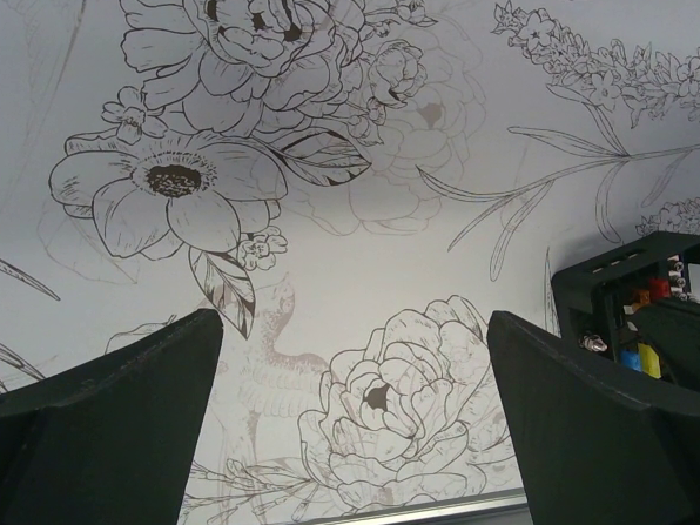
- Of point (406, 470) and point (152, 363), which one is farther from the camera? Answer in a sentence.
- The farther one is point (406, 470).
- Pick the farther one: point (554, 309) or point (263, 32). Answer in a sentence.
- It would be point (554, 309).
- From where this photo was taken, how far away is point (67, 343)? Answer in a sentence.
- Its depth is about 21.2 cm.
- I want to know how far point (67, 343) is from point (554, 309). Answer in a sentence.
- My estimate is 26.1 cm.
